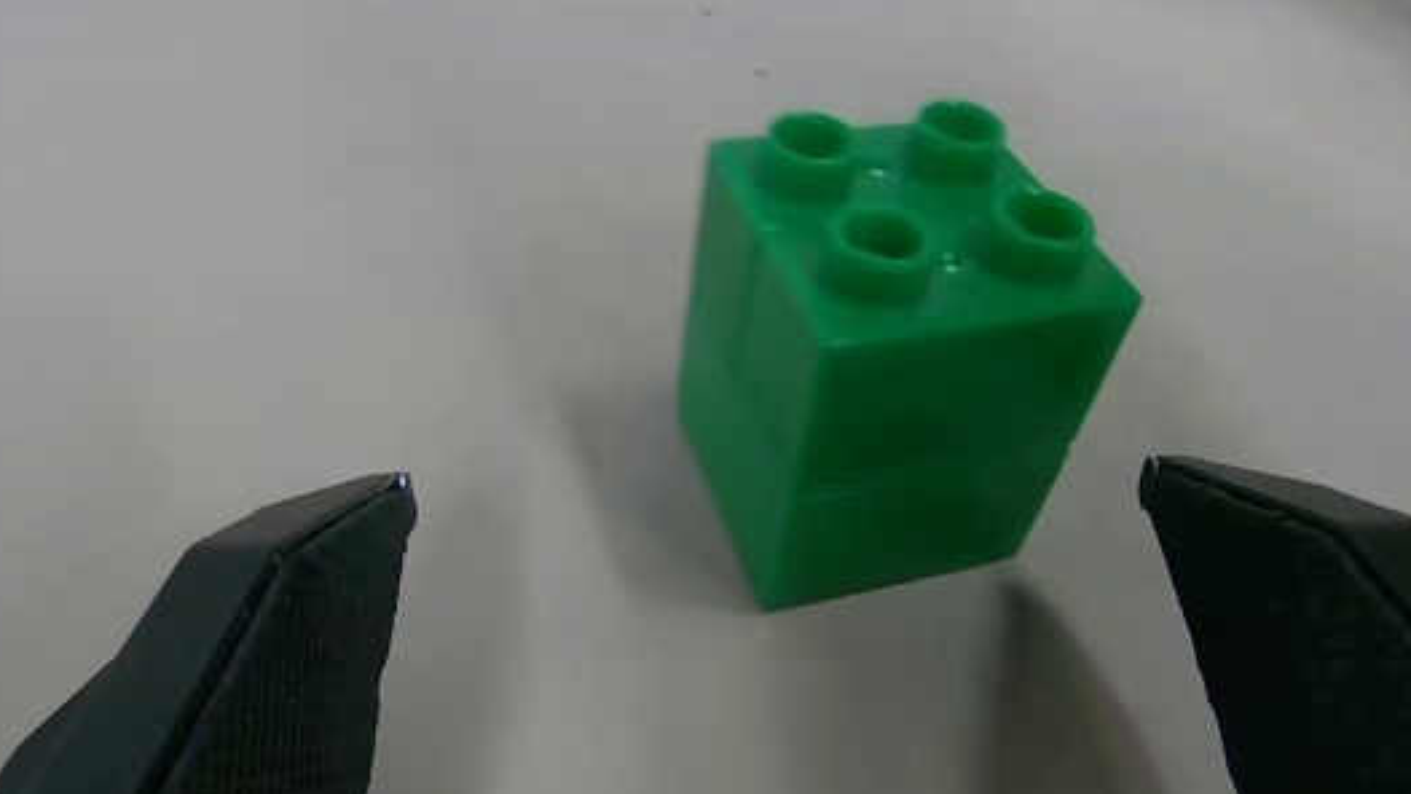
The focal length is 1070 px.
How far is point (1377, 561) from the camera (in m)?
0.069
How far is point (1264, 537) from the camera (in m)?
0.081
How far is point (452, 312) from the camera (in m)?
0.149
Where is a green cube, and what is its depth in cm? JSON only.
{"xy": [897, 352], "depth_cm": 9.3}
